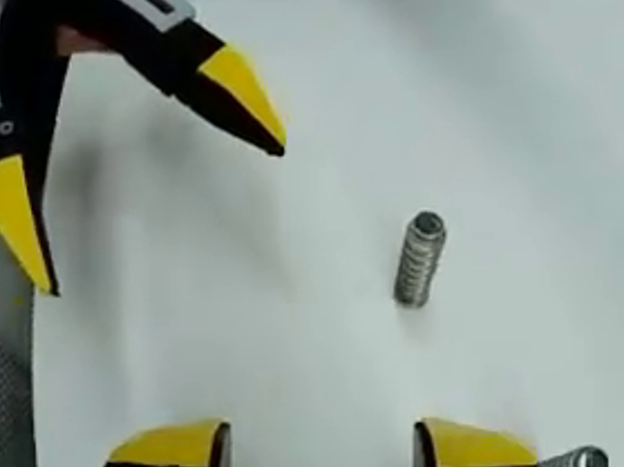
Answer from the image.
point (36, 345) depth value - 21 cm
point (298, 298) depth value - 22 cm
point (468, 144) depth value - 27 cm
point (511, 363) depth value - 19 cm
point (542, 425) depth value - 18 cm
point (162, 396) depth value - 20 cm
